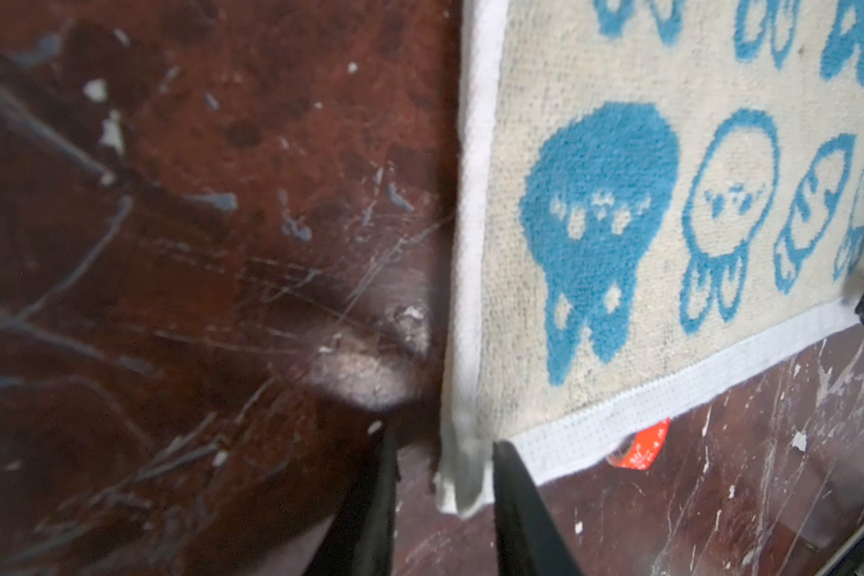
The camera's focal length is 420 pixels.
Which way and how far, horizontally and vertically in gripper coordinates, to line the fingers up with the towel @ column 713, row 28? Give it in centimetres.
right: 7.5 centimeters, then up: 8.3 centimeters

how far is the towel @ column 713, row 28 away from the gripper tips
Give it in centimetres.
12.7 centimeters

